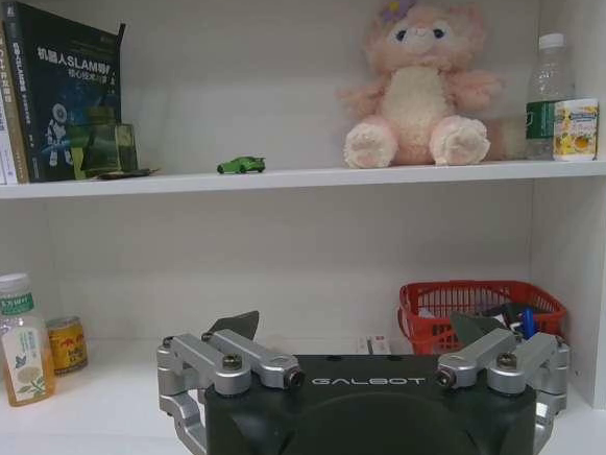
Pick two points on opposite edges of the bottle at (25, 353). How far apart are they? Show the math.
Physical size ≈ 20.6 cm
Edges: (15, 274), (32, 402)
Size in the image = sqrt((32 - 15)^2 + (402 - 274)^2) = 129 px
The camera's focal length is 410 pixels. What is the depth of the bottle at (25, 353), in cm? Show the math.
Distance = focal length * physical size / size in the image = 410 * 20.6 / 129 = 65.5 cm
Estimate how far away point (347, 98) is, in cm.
65.2
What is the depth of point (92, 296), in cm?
85.6
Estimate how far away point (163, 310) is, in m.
0.849
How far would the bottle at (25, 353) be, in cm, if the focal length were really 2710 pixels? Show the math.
Distance = focal length * physical size / size in the image = 2710 * 20.6 / 129 = 432.8 cm
